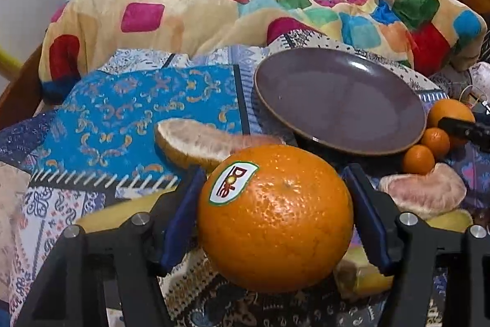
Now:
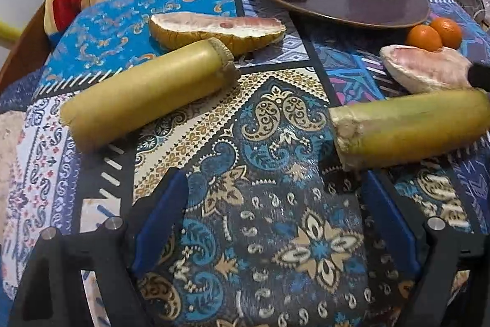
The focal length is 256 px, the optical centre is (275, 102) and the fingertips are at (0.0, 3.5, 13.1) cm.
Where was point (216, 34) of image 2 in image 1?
[227, 165]
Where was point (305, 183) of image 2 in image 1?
[308, 306]
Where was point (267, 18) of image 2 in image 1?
[271, 135]
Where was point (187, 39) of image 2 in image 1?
[197, 163]
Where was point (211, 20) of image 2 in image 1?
[220, 143]
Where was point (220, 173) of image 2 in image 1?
[235, 298]
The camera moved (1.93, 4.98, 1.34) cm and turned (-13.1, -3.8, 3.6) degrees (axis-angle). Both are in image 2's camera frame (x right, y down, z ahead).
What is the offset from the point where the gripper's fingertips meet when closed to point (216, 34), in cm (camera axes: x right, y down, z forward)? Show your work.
Match in image 1: (227, 165)
Lens distortion: small
Corrected for the turn = (227, 165) rotated by (13.1, 3.8, -3.6) degrees = (248, 107)
Parallax in y = 107 - 34 = 73 px
Pixels from centre = 107 - 102 = 5 px
Depth = (focal length × move down - pixels from centre × move ahead) / parallax = (256 × 4.98 - 5 × 1.34) / 73 = (1274.88 - 6.7) / 73 = 1268.18 / 73 = 17.4 cm
Right of the camera ≈ -4.2 cm
Down from the camera ≈ -4.8 cm
From the fingertips = (right, down, depth) - fingertips = (-4.2, -4.8, 17.4) - (0.0, 3.5, 13.1) = (-4.2, -8.3, 4.3) cm
If I closed now, would that point be between the fingertips? no
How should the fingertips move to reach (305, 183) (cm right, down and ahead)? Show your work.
Match in image 1: (308, 306)
Lens distortion: too large to triangulate
Estimated depth ≈ 12.2 cm
Right of the camera ≈ 1.5 cm
Down from the camera ≈ 4.0 cm
From the fingertips = (right, down, depth) - fingertips = (1.5, 4.0, 12.2) - (0.0, 3.5, 13.1) = (1.5, 0.5, -0.9) cm
If I closed now, would that point be between the fingertips? yes
